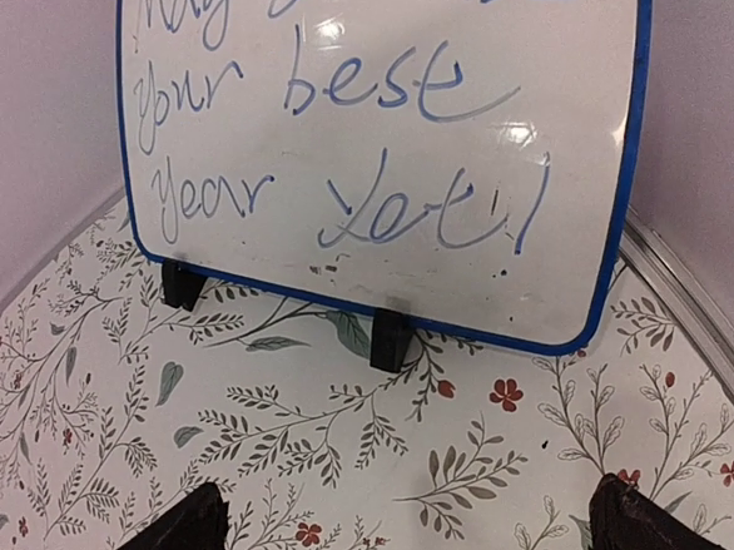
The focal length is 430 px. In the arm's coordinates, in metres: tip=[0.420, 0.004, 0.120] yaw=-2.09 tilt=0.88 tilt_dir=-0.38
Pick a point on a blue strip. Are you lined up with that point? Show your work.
Blue strip: pixel (616, 213)
Going straight down, the gripper lands at: (448, 489)
Error right in the picture ≈ 0.081 m
Error up in the picture ≈ 0.098 m
Picture right, in the arm's axes = (cos(yaw), sin(yaw)) = (cos(-2.09), sin(-2.09)) = (-0.496, -0.868)
Picture up, in the arm's axes = (-sin(yaw), cos(yaw)) = (0.868, -0.496)
Move = error right · picture right + error up · picture up = 0.081 · (-0.496, -0.868) + 0.098 · (0.868, -0.496) = (0.045, -0.119) m
New position = tip + move = (0.420, 0.004) + (0.045, -0.119) = (0.465, -0.115) m
Length of the move = √(0.045² + (-0.119)²) = 0.127 m
Lined up (within 0.02 m)? 0.127 ≥ 0.02, so no
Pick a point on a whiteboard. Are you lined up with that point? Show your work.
Whiteboard: pixel (418, 154)
Going straight down, the gripper lands at: (448, 489)
Error right in the picture ≈ 0.003 m
Error up in the picture ≈ 0.132 m
Picture right, in the arm's axes = (cos(yaw), sin(yaw)) = (cos(-2.09), sin(-2.09)) = (-0.496, -0.868)
Picture up, in the arm's axes = (-sin(yaw), cos(yaw)) = (0.868, -0.496)
Move = error right · picture right + error up · picture up = 0.003 · (-0.496, -0.868) + 0.132 · (0.868, -0.496) = (0.113, -0.068) m
New position = tip + move = (0.420, 0.004) + (0.113, -0.068) = (0.533, -0.064) m
Length of the move = √(0.113² + (-0.068)²) = 0.132 m
Lined up (within 0.02 m)? 0.132 ≥ 0.02, so no
